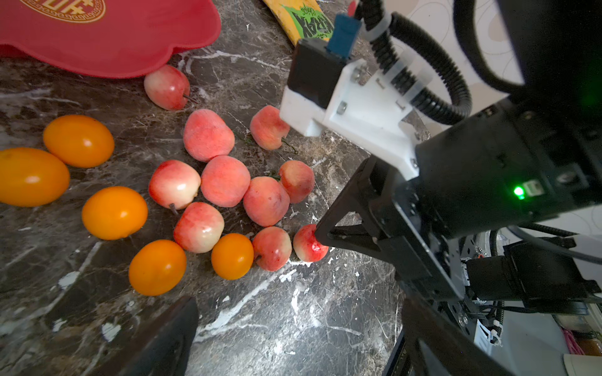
Camera-to-red fruit bowl @ (101, 38) range?
Options: 0.190 m | 0.054 m | 0.029 m | 0.101 m
0.190 m
What is the distance that the fingertips are from the peach @ (224, 176)?
Options: 0.157 m | 0.223 m | 0.110 m
0.110 m
Is the gripper to the left of the red fruit bowl @ (101, 38) in the image?
Options: No | Yes
No
